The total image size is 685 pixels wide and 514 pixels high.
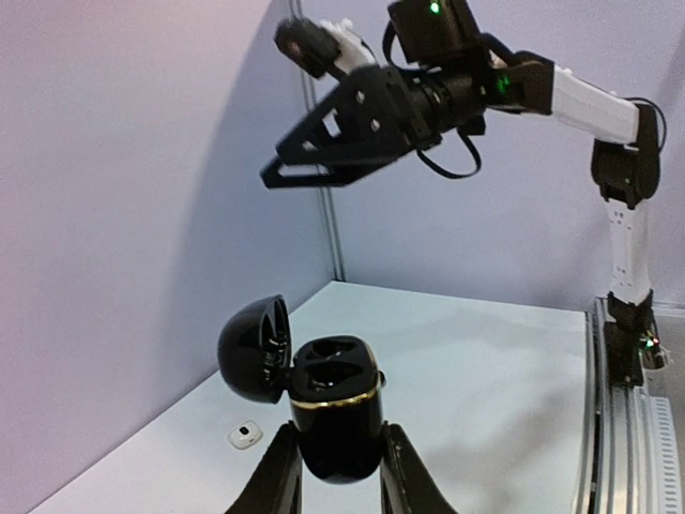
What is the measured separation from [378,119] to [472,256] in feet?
2.375

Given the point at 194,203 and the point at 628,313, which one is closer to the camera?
the point at 628,313

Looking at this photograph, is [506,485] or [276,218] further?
[276,218]

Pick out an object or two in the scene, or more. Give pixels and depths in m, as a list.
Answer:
- black charging case (334, 402): 0.077 m

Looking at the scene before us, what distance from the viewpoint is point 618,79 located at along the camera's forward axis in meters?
0.539

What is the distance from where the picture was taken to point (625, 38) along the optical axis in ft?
1.616

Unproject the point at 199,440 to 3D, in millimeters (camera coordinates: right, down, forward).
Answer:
(-242, 324, 543)

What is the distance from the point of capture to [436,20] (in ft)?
0.804

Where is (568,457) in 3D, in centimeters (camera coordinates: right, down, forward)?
(32.6, 29.1, 39.3)

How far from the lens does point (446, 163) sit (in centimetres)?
82.2

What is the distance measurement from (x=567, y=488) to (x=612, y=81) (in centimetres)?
74.1

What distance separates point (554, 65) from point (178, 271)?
0.674 meters

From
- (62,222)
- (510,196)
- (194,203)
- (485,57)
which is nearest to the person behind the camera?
(485,57)

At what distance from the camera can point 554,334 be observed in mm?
659

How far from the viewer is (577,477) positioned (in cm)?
35.9

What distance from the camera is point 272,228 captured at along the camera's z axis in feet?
2.869

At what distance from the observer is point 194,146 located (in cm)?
66.0

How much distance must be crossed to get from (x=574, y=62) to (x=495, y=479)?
2.535 feet
